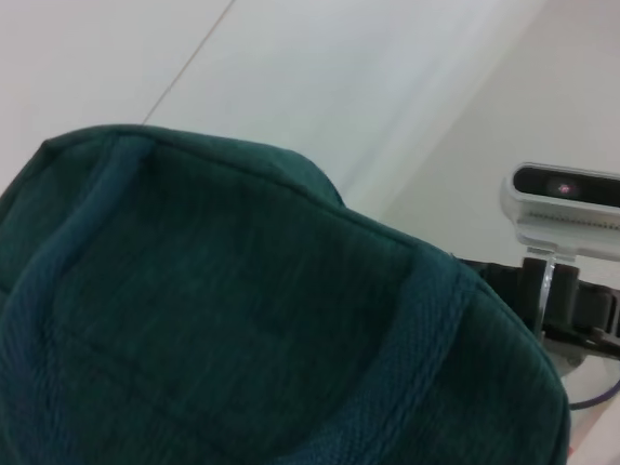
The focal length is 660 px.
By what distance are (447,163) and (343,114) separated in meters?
0.701

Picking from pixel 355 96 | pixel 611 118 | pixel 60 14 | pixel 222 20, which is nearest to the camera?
pixel 60 14

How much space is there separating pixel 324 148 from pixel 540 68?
0.837m

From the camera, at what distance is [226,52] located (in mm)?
659

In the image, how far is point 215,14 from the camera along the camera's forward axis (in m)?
0.608

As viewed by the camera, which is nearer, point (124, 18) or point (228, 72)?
point (124, 18)

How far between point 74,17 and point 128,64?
0.078 meters

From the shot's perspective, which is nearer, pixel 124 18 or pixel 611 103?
pixel 124 18

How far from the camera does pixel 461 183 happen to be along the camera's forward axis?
1.630 m

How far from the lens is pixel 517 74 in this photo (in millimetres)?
1626

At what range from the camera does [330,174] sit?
113.5 cm

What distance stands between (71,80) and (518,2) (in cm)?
114.0

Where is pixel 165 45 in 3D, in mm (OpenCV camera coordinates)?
(-127, -163, 579)

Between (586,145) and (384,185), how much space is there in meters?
0.509

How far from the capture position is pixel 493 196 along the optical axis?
1614 mm

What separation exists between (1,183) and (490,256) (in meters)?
1.278

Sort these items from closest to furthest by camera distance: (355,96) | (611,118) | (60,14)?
1. (60,14)
2. (355,96)
3. (611,118)

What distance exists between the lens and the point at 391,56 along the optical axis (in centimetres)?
101.1

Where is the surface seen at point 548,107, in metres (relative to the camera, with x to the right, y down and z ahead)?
(0.571, -0.300, 1.606)

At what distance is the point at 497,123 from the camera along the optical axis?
64.01 inches

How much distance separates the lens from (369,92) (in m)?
1.032

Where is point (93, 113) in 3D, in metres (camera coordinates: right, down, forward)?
(-0.184, -0.102, 0.562)

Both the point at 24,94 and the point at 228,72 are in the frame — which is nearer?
the point at 24,94
